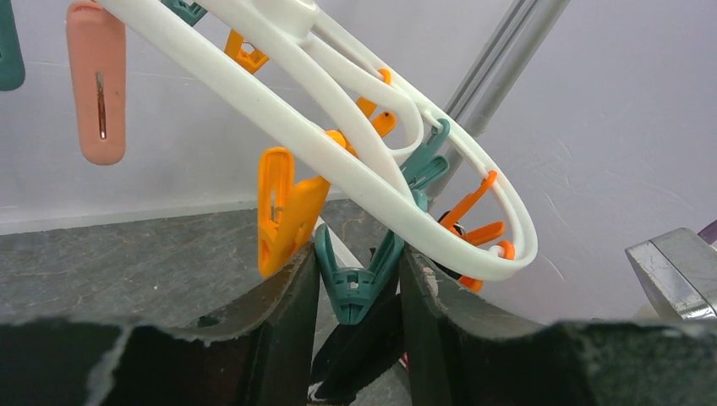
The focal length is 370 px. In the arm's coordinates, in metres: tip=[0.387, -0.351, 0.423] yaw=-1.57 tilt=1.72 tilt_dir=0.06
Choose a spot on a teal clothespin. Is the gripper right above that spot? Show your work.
Teal clothespin: at (348, 296)
Going straight down, the gripper lands at: (359, 249)
Error right in the image: about -0.002 m
Error up in the image: about -0.019 m
Image right, in the arm's axes = (cos(yaw), sin(yaw)) = (cos(-1.57), sin(-1.57)) = (0.001, -1.000)
Image up, in the arm's axes = (-sin(yaw), cos(yaw)) = (1.000, 0.001)
Move = error right * image right + error up * image up = -0.002 * (0.001, -1.000) + (-0.019) * (1.000, 0.001) = (-0.019, 0.002) m
Target = tip + move = (0.387, -0.351) + (-0.019, 0.002) = (0.368, -0.349) m
Length of the move = sqrt((-0.019)^2 + 0.002^2) = 0.019 m
Lined up (within 0.02 m)? 0.019 < 0.02, so yes
